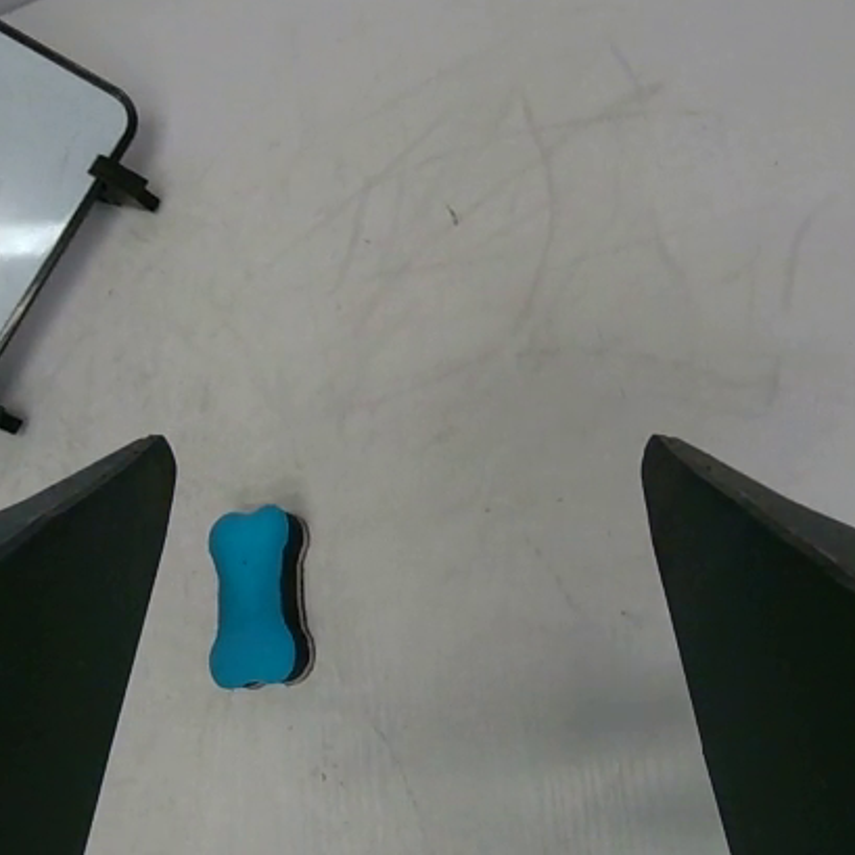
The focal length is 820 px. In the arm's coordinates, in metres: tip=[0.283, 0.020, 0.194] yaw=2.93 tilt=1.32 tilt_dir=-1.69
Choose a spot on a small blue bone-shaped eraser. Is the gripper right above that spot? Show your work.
Small blue bone-shaped eraser: at (264, 646)
Where the gripper would land: (583, 599)
Gap right in the image ≈ -0.125 m
Gap up in the image ≈ -0.015 m
Image right, in the arm's axes = (cos(yaw), sin(yaw)) = (cos(2.93), sin(2.93)) = (-0.978, 0.210)
Image up, in the arm's axes = (-sin(yaw), cos(yaw)) = (-0.210, -0.978)
Move = gap right × image right + gap up × image up = -0.125 × (-0.978, 0.210) + (-0.015) × (-0.210, -0.978) = (0.125, -0.012) m
Goal = tip + move = (0.283, 0.020) + (0.125, -0.012) = (0.408, 0.008) m
Distance to move = √(0.125² + (-0.012)²) = 0.126 m
Lined up (within 0.02 m)? 0.126 ≥ 0.02, so no
